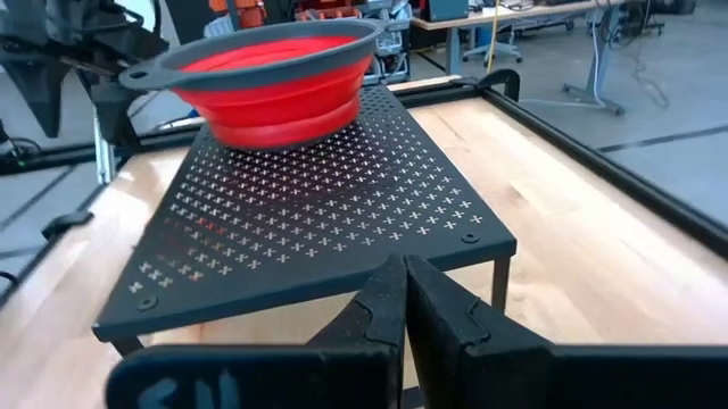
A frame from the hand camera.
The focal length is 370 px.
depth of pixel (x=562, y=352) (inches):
1.3
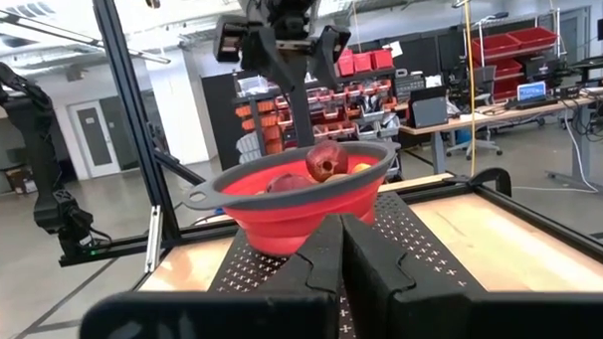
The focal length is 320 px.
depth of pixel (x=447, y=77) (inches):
188.2
